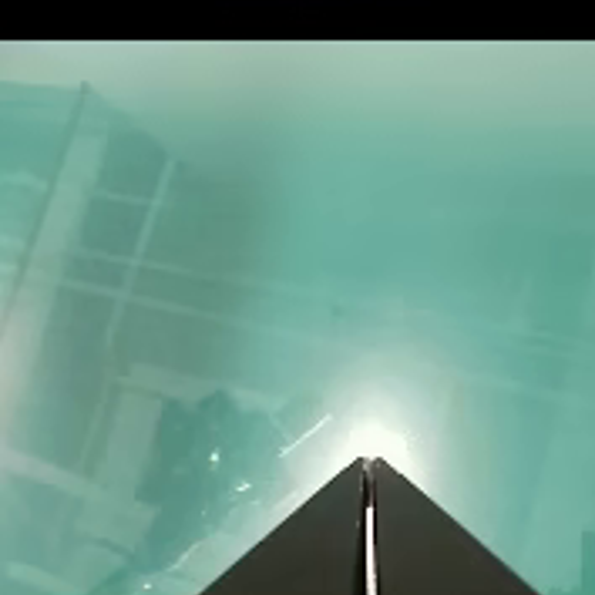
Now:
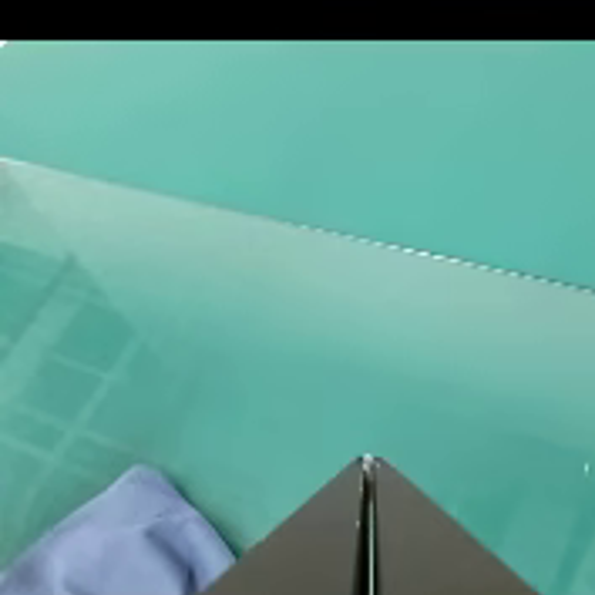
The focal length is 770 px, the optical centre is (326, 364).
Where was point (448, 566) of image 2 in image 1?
on the gripper
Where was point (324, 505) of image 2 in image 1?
on the gripper
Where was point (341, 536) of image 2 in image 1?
on the gripper
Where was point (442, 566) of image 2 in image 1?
on the gripper
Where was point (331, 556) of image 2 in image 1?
on the gripper
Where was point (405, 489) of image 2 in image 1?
on the gripper
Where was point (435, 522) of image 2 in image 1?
on the gripper
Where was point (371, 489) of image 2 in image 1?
on the gripper
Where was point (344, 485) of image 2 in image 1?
on the gripper
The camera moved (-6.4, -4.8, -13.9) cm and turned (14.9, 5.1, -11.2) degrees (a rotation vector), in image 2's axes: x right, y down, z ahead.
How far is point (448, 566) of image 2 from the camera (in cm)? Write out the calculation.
In image 1: it moves with the camera, so can't triangulate
Depth ≈ 11.5 cm
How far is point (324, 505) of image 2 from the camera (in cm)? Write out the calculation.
In image 1: it moves with the camera, so can't triangulate
Depth ≈ 13.9 cm
